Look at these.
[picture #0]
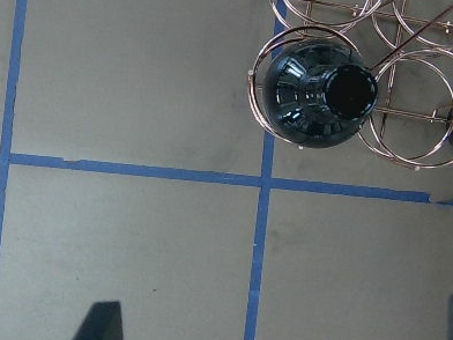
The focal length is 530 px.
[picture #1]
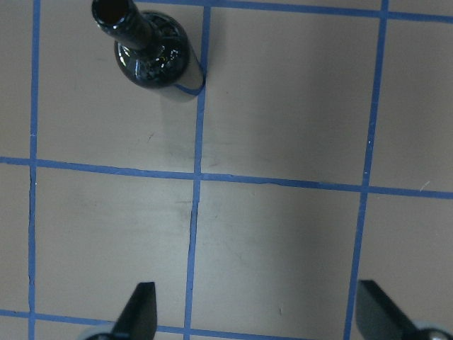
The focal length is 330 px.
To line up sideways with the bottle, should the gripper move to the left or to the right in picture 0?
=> Right.
